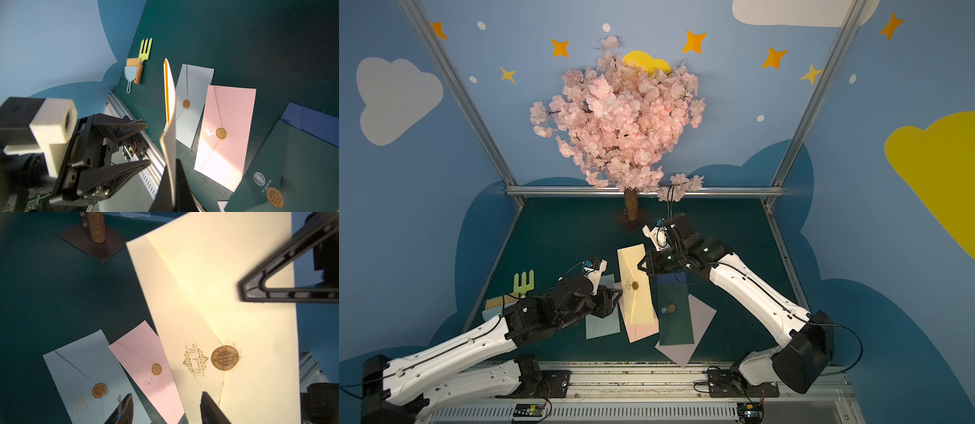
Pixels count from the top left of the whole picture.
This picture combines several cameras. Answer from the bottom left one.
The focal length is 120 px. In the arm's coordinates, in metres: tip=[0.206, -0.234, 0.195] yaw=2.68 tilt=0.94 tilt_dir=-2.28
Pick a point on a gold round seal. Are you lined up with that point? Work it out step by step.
Gold round seal: pixel (224, 358)
Going straight down, the gripper lands at: (139, 389)
Error right in the picture ≈ 0.058 m
Error up in the picture ≈ 0.029 m
Picture right, in the arm's axes = (cos(yaw), sin(yaw)) = (cos(2.68), sin(2.68)) = (-0.895, 0.445)
Picture up, in the arm's axes = (-sin(yaw), cos(yaw)) = (-0.445, -0.895)
Move = error right * picture right + error up * picture up = 0.058 * (-0.895, 0.445) + 0.029 * (-0.445, -0.895) = (-0.065, 0.000) m
New position = tip + move = (0.206, -0.234) + (-0.065, 0.000) = (0.141, -0.234) m
Length of the move = sqrt((-0.065)^2 + 0.000^2) = 0.065 m
Lined up (within 0.02 m)? 0.065 >= 0.02, so no
